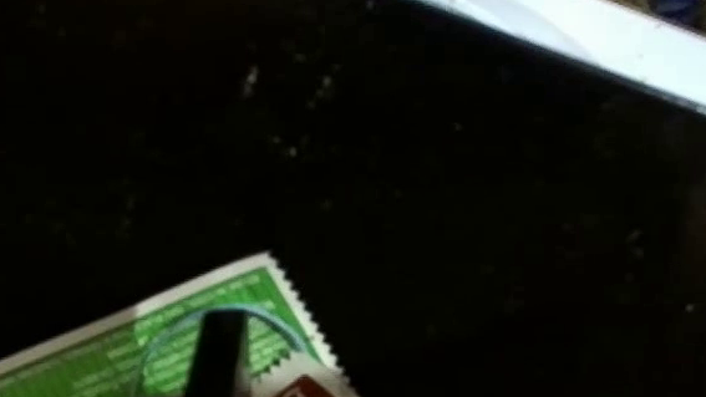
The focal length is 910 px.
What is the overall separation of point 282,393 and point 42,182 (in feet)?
0.214

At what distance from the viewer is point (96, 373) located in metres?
0.190

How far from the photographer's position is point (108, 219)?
0.582ft

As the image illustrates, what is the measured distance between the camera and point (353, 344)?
188mm

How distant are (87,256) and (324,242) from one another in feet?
0.155

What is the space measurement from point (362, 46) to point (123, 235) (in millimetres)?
60

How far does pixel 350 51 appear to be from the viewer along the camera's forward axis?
0.543 feet

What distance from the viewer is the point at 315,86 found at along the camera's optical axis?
0.168 m

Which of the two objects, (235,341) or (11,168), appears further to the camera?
(11,168)

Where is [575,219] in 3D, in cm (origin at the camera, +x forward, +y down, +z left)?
(17.8, 0.4, -4.3)

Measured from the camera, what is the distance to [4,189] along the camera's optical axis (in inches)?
6.88

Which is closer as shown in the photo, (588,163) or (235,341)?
(235,341)

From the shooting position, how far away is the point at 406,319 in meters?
0.186

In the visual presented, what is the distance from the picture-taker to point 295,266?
0.181m

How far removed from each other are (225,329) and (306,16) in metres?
0.057

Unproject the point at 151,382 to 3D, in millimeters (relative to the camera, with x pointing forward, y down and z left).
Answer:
(191, 39, 43)

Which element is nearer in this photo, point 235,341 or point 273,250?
point 235,341

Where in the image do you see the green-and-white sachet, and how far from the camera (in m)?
[62,380], 0.191 m
